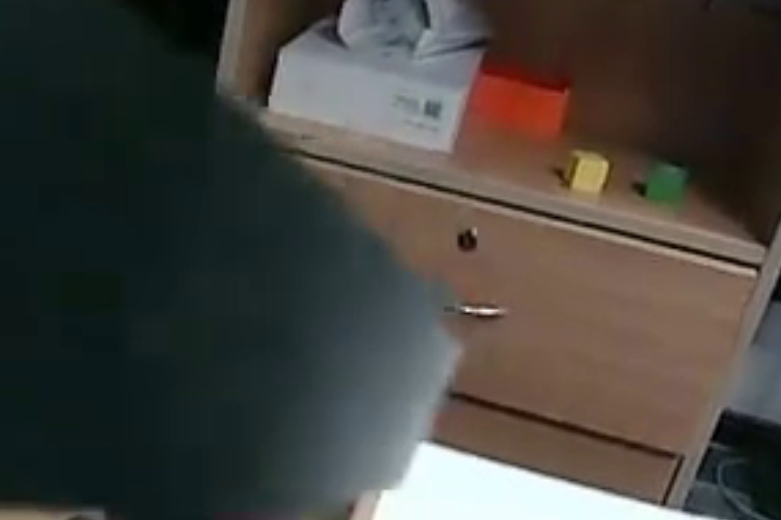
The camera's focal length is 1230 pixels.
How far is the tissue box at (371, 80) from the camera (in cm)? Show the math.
Actual size ≈ 20.9 cm
Edge pixels: (279, 60), (466, 101)
Size in the image = √((466 - 279)² + (101 - 60)²) = 191 px
Depth = focal length · actual size / size in the image = 1230 · 20.9 / 191 = 134.6 cm
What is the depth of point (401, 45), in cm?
141.0
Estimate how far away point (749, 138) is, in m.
1.376
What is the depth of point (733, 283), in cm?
120.5
